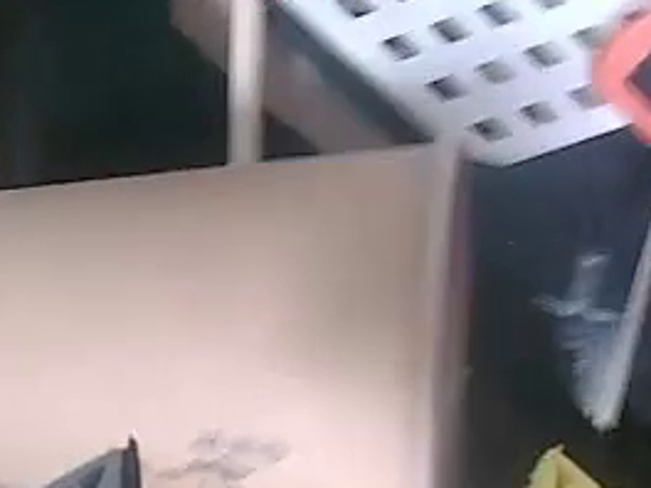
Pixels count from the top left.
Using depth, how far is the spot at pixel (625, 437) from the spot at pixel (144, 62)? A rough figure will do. 13 cm.
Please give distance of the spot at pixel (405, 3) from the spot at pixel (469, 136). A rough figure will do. 3 cm.
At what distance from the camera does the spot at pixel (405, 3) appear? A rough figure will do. 23 cm.
